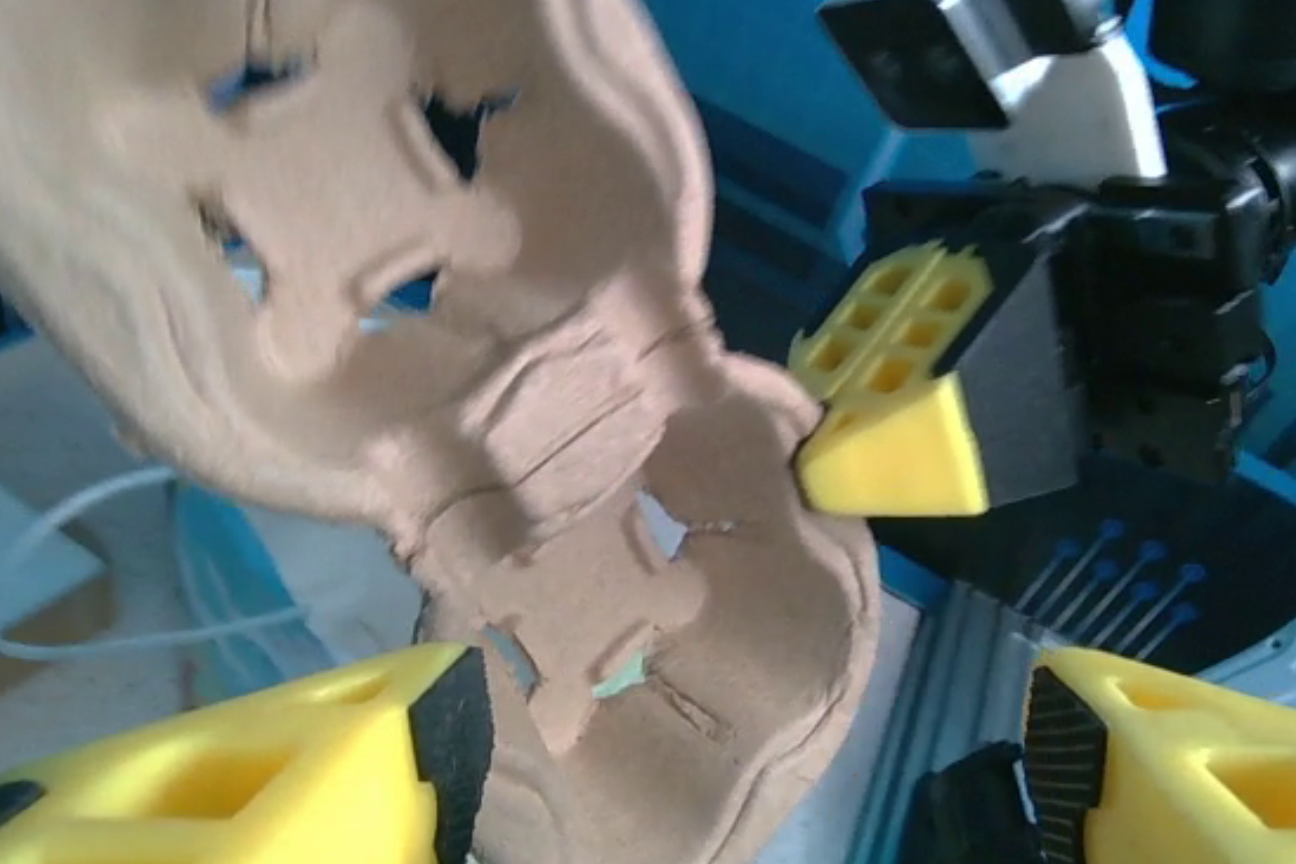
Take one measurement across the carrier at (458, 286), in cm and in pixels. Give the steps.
Physical size ~ 10.2 cm
Edges: (218, 487), (686, 97)
Size in the image = sqrt((686 - 218)**2 + (487 - 97)**2) = 609 px
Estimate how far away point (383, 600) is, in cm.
37.5
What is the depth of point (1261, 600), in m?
0.736
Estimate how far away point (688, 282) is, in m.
0.172
